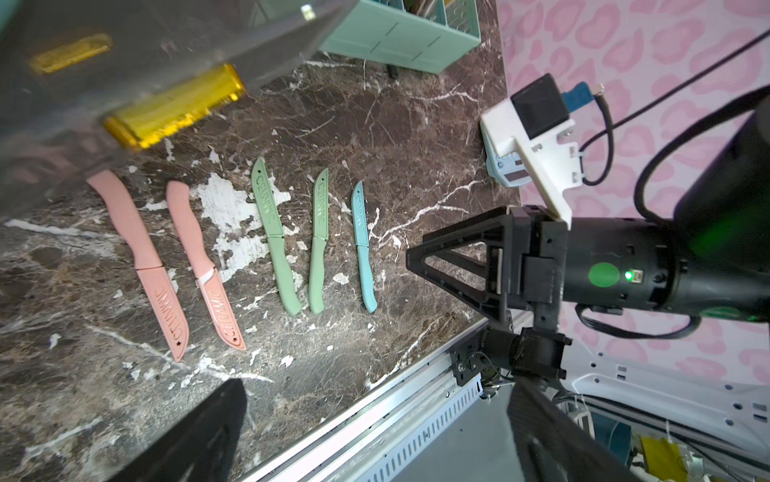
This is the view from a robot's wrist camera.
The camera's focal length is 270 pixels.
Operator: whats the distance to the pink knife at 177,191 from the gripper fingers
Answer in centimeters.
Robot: About 26.2 cm.
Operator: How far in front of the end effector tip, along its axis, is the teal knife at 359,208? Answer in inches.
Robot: About 11.4 in.
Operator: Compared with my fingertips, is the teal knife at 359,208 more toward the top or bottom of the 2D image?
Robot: Top.
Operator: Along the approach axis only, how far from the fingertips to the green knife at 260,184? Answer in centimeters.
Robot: About 23.0 cm.
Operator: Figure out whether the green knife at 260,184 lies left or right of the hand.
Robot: Left.
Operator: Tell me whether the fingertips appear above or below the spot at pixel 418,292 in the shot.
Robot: Below.
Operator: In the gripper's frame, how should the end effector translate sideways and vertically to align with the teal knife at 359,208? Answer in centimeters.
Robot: Left by 2.3 cm, then down by 4.4 cm.
